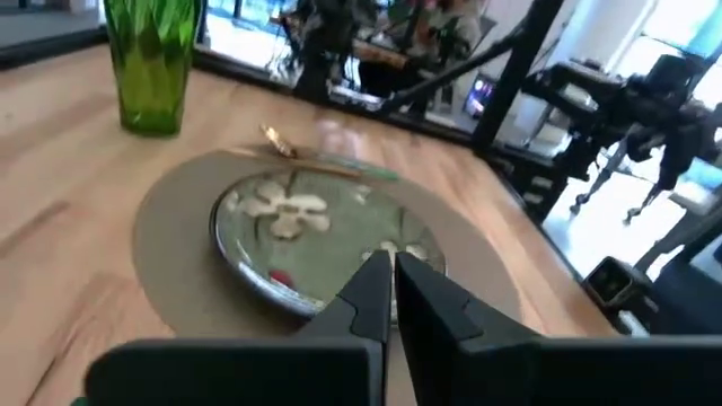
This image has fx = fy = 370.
**Tell me the distance from the camera to the surface at (323, 107).
A. 64.6cm
B. 44.2cm
C. 137.8cm
D. 94.3cm**
A

**which is nearer, the surface at (35, 72) or the surface at (450, 296)
A. the surface at (450, 296)
B. the surface at (35, 72)**
A

**Could you check which is nearer to the camera, the surface at (500, 150) or the surface at (299, 275)?
A. the surface at (299, 275)
B. the surface at (500, 150)**
A

**What is the Euclidean distance between the surface at (35, 72) and the surface at (299, 275)?
A. 91.2cm
B. 42.4cm**
B

**How far from the camera would you say the surface at (424, 364) is?
A. 41.4cm
B. 13.3cm
C. 7.5cm
D. 23.4cm**
C

**Checking: how far is the surface at (619, 387) from my camera right now?
A. 3.6cm
B. 2.5cm
C. 5.1cm**
A

